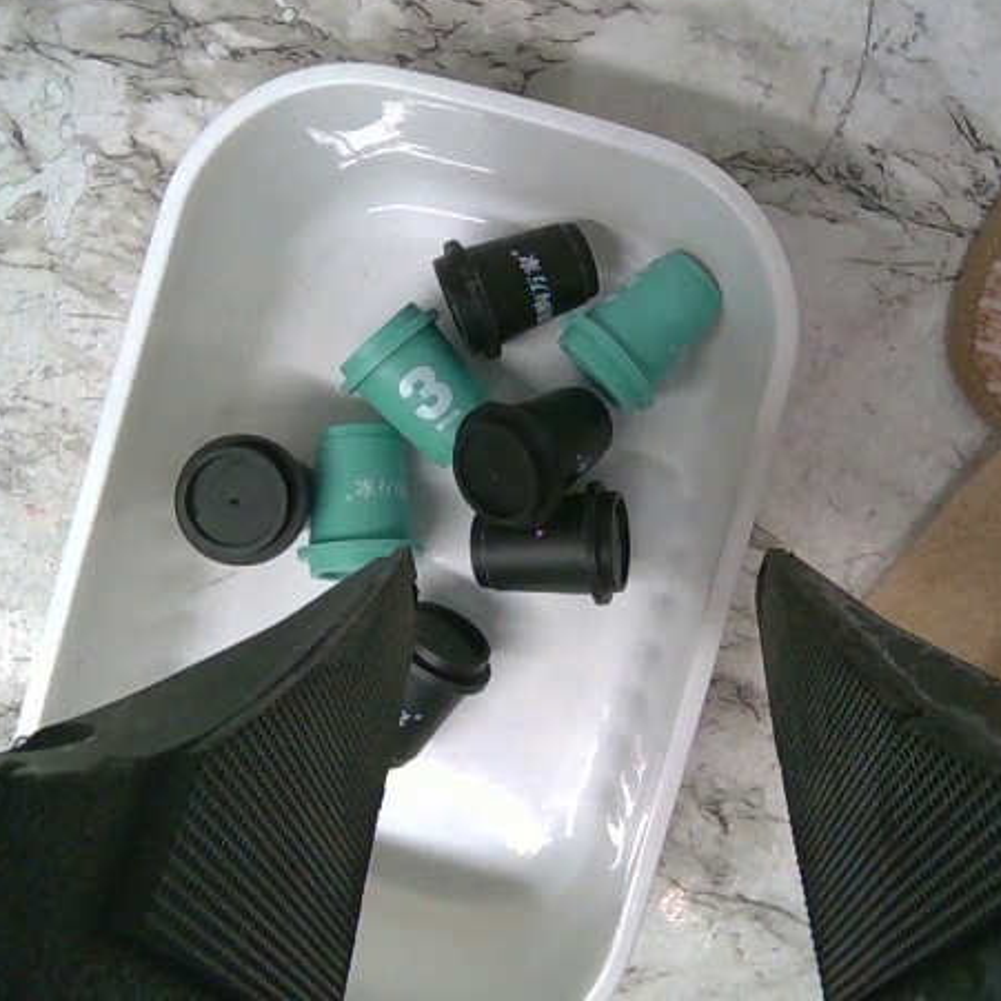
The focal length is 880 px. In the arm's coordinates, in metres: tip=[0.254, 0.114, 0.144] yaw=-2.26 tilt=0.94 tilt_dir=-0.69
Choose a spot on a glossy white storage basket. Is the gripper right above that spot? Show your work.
Glossy white storage basket: at (285, 138)
Where the gripper would land: (581, 558)
Error right in the image ~ -0.078 m
Error up in the image ~ 0.112 m
Image right, in the arm's axes = (cos(yaw), sin(yaw)) = (cos(-2.26), sin(-2.26)) = (-0.636, -0.772)
Image up, in the arm's axes = (-sin(yaw), cos(yaw)) = (0.772, -0.636)
Move = error right * image right + error up * image up = -0.078 * (-0.636, -0.772) + 0.112 * (0.772, -0.636) = (0.136, -0.011) m
New position = tip + move = (0.254, 0.114) + (0.136, -0.011) = (0.390, 0.103) m
Length of the move = sqrt(0.136**2 + (-0.011)**2) = 0.136 m
Lined up (within 0.02 m)? 0.136 >= 0.02, so no
